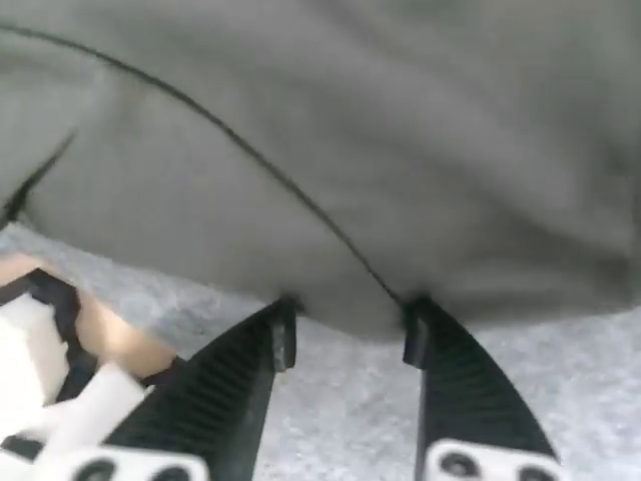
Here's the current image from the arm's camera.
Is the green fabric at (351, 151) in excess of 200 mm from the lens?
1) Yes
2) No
2
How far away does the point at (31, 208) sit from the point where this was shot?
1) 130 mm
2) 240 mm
1
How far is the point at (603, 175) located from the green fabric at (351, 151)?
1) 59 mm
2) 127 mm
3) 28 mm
1
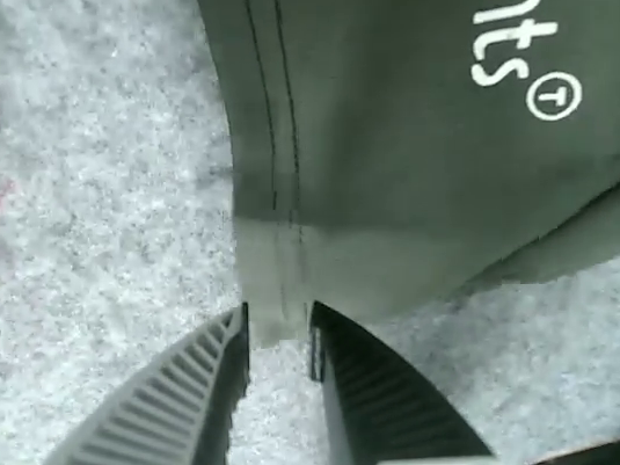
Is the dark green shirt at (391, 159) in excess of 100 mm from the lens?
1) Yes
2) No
1
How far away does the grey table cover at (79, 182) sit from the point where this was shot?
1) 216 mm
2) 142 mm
2
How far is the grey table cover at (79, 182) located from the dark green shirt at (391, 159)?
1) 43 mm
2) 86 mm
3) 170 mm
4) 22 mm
2
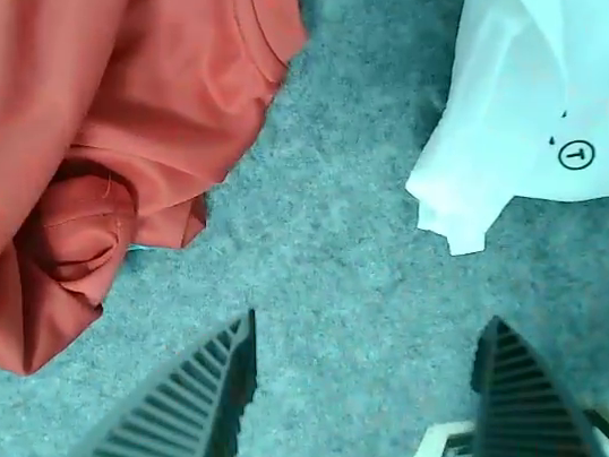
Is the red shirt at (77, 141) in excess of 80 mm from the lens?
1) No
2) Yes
2
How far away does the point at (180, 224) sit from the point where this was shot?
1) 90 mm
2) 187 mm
2
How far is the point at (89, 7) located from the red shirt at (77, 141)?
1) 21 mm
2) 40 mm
2
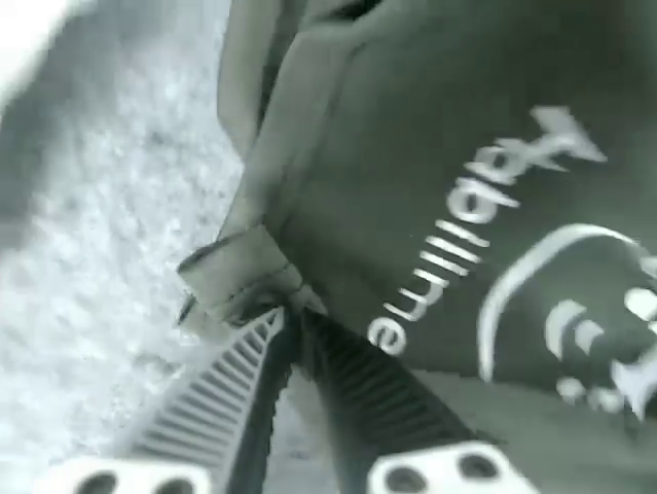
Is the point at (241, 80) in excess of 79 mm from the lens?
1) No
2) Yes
2
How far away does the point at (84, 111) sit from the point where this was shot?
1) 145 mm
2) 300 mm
1
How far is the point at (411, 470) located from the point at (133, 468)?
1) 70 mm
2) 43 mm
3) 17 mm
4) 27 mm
2
